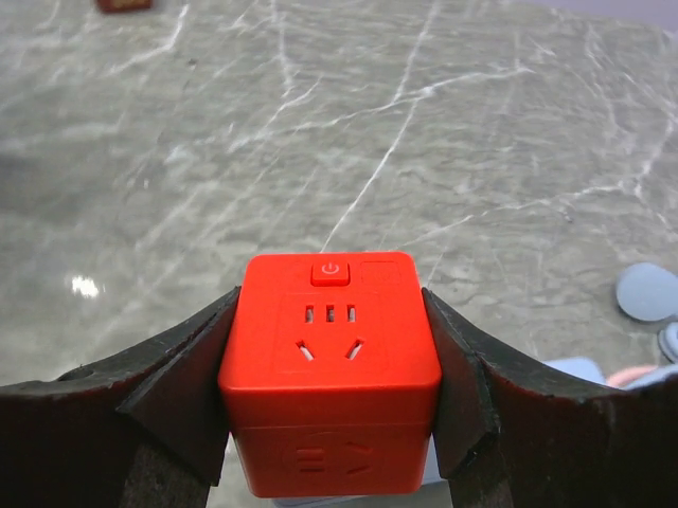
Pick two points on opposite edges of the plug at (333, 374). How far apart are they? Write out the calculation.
Physical size ≈ 5.8 cm
Edge pixels: (218, 377), (441, 372)
Apparent size = √((441 - 218)² + (377 - 372)²) = 223 px
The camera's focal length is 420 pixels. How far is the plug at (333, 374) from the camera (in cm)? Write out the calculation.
Distance from the camera = focal length · physical size / apparent size = 420 · 5.8 / 223 = 10.9 cm
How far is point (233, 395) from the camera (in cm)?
10.4
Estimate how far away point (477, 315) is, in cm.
27.1
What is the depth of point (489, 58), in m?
0.48
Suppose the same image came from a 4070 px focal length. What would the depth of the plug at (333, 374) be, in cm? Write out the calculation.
Distance from the camera = focal length · physical size / apparent size = 4070 · 5.8 / 223 = 105.9 cm
